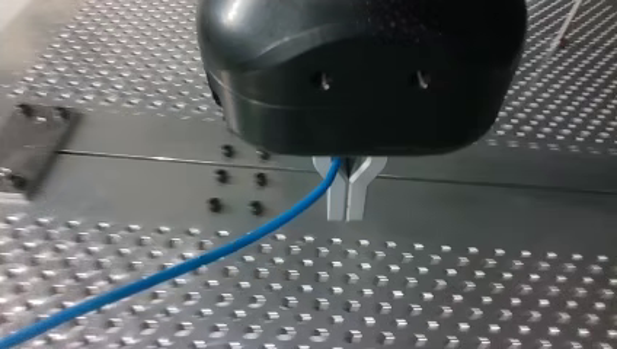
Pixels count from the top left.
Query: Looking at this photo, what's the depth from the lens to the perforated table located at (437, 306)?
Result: Maybe 28.7 cm.
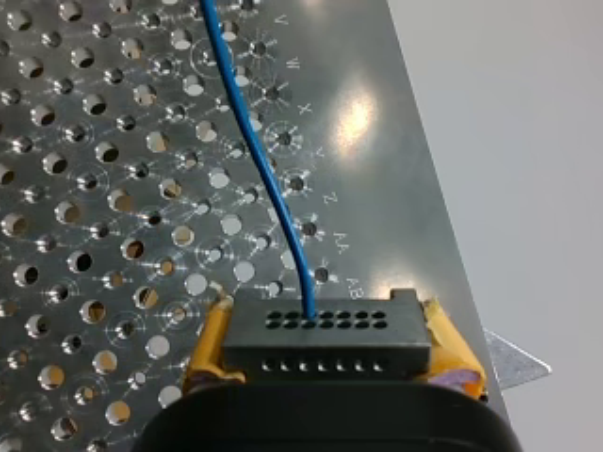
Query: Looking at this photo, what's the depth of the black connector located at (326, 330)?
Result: Maybe 11.0 cm.
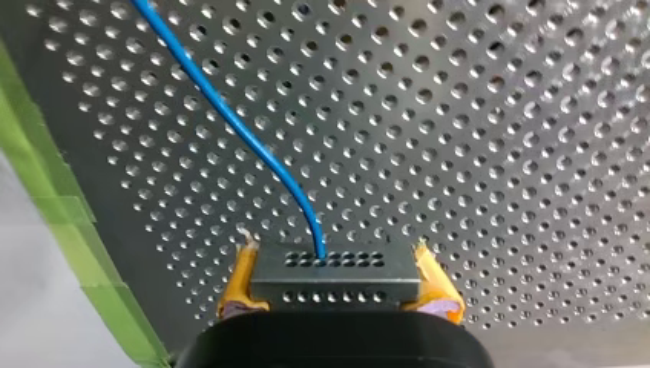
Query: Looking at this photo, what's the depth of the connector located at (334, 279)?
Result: Maybe 11.1 cm.
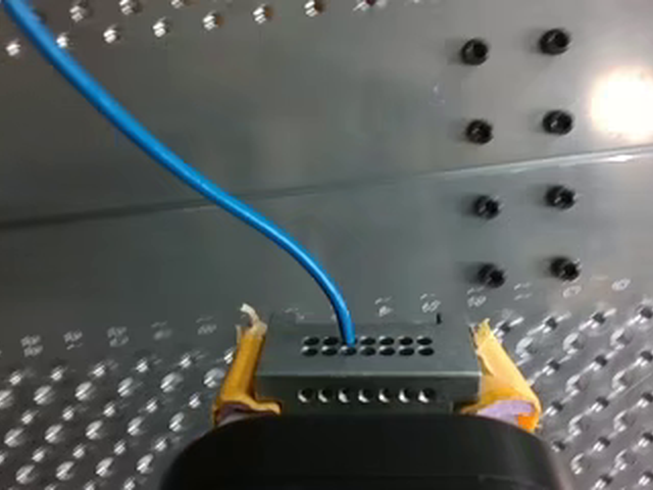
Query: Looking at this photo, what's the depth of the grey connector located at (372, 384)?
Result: Maybe 10.9 cm.
